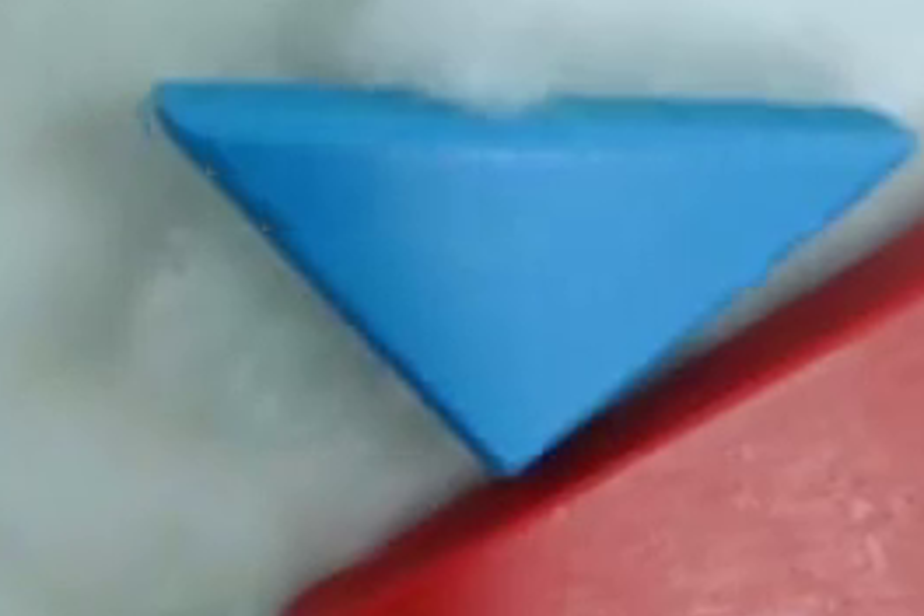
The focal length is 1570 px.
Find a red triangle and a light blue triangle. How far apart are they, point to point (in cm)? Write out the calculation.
Red triangle: pixel (918, 512), depth ≈ 11.0 cm
Light blue triangle: pixel (533, 236), depth ≈ 10.0 cm
Gap across the image ≈ 3.3 cm
Depth gap = 11.0 - 10.0 = 1.0 cm
Total distance = sqrt(gap across the image^2 + depth gap^2) = sqrt(3.3^2 + 1.0^2) = 3.4 cm
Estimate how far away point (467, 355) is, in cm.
10.3
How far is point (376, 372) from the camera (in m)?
0.114
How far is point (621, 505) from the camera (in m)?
0.109
